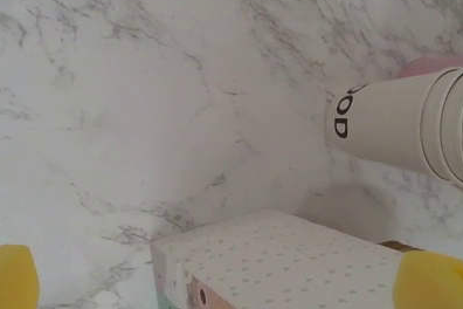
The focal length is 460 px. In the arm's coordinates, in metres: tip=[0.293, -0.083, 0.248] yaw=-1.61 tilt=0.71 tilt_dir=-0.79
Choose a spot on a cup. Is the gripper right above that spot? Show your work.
Cup: pixel (451, 123)
Spot straight below the gripper: (37, 169)
Gap right in the image ≈ 0.236 m
Gap up in the image ≈ 0.033 m
Image right, in the arm's axes = (cos(yaw), sin(yaw)) = (cos(-1.61), sin(-1.61)) = (-0.039, -0.999)
Image up, in the arm's axes = (-sin(yaw), cos(yaw)) = (0.999, -0.039)
Move = gap right × image right + gap up × image up = 0.236 × (-0.039, -0.999) + 0.033 × (0.999, -0.039) = (0.024, -0.237) m
Target = tip + move = (0.293, -0.083) + (0.024, -0.237) = (0.317, -0.320) m
Length of the move = √(0.024² + (-0.237)²) = 0.238 m
Lined up (within 0.02 m)? 0.238 ≥ 0.02, so no
